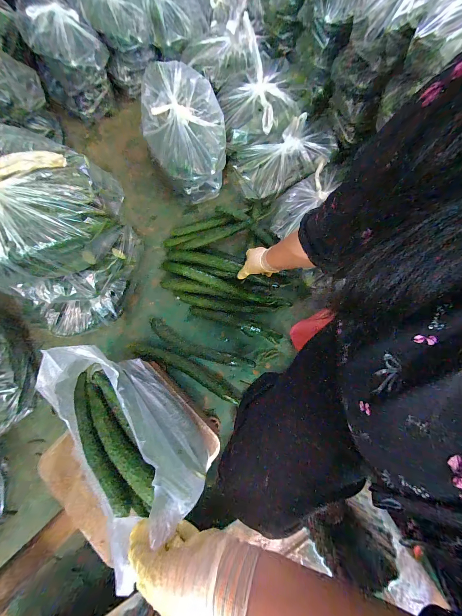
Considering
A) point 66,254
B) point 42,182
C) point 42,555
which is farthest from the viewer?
point 42,555

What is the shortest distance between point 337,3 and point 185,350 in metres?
0.979

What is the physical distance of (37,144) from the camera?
406 millimetres

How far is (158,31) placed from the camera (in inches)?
28.73

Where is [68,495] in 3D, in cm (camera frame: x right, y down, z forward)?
(-37.2, 42.5, 57.6)

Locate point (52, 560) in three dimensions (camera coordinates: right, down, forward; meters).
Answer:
(-0.395, 0.554, 0.566)

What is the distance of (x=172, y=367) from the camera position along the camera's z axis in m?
0.699

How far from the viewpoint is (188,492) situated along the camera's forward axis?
426 millimetres

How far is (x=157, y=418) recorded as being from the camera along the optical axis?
19.60 inches

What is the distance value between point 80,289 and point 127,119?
71.7 centimetres

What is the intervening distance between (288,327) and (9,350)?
0.747 meters

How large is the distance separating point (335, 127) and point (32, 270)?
3.045 ft

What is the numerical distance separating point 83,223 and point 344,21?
84.1cm

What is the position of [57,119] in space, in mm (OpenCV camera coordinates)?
(-550, -603, 728)

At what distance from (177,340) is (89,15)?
39.12 inches

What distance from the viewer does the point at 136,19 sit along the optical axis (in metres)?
0.689

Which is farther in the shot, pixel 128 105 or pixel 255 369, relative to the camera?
pixel 128 105

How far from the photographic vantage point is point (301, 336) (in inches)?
28.95

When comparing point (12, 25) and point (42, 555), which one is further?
point (12, 25)

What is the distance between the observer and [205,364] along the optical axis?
711mm

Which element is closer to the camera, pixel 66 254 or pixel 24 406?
pixel 66 254

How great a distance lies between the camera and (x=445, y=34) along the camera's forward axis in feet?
1.505

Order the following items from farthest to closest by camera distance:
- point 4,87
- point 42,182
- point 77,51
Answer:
point 77,51, point 4,87, point 42,182
